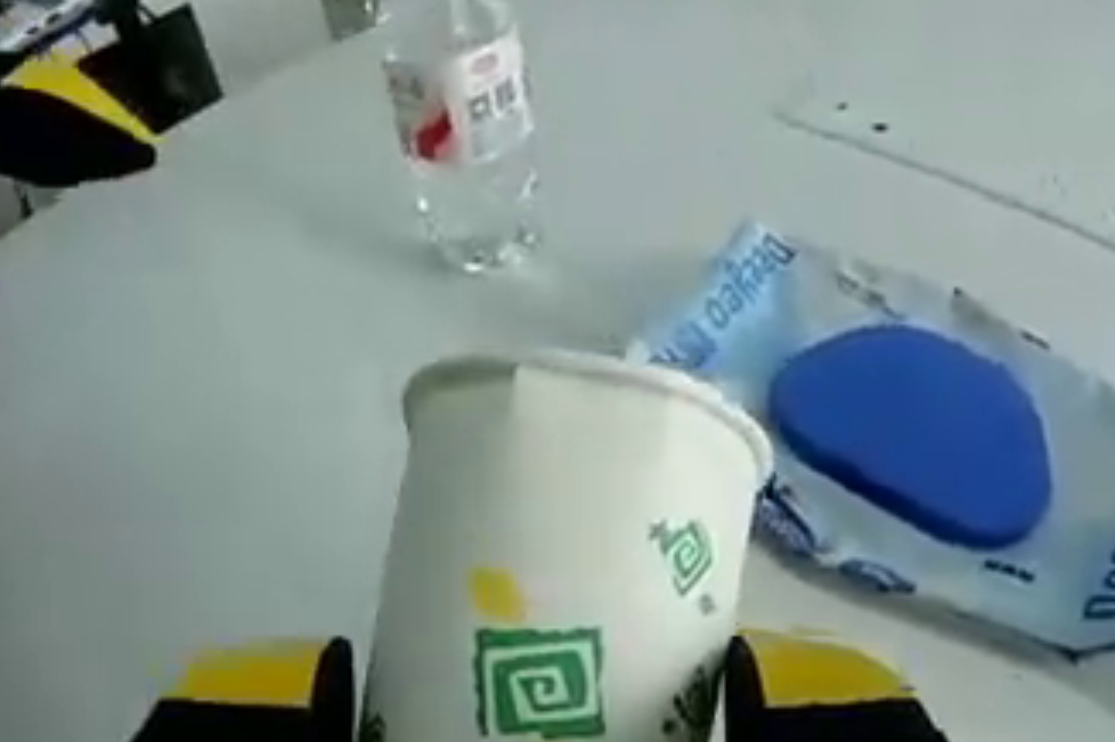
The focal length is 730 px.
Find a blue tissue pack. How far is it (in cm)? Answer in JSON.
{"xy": [1051, 548], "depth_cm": 18.4}
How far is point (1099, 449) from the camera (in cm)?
19.7
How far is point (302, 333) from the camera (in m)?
0.34
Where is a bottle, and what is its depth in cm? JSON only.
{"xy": [449, 35], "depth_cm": 27.7}
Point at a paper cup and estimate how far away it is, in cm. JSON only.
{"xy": [572, 521], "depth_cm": 9.3}
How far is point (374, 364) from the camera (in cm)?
32.0
